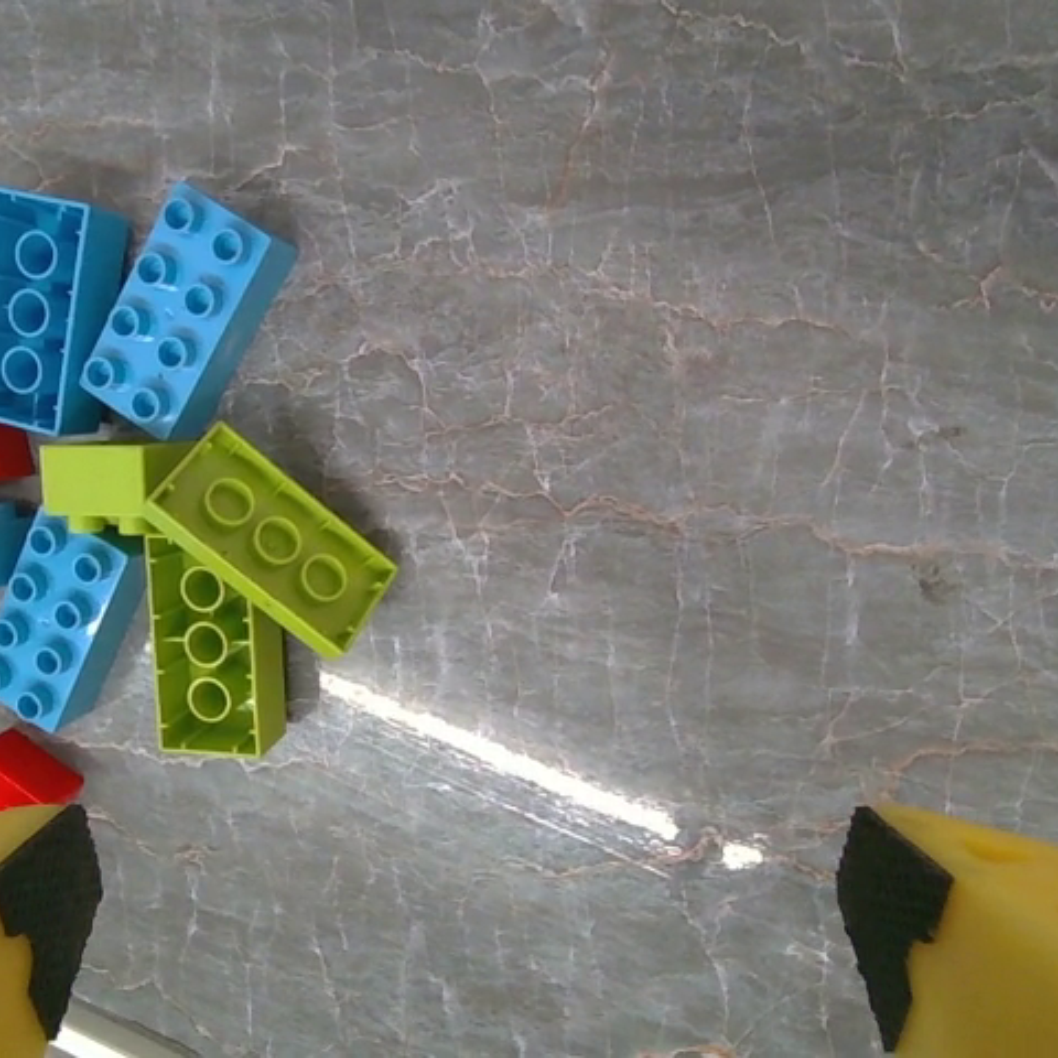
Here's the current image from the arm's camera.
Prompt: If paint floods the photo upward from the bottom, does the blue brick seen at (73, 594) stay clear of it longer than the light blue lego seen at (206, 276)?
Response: no

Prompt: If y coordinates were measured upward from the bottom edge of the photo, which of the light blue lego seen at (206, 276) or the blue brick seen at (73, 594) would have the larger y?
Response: the light blue lego

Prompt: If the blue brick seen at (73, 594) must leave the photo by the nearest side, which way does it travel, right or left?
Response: left

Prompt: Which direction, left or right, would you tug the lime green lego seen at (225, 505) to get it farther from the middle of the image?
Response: left

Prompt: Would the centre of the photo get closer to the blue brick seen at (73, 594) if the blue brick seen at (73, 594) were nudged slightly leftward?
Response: no

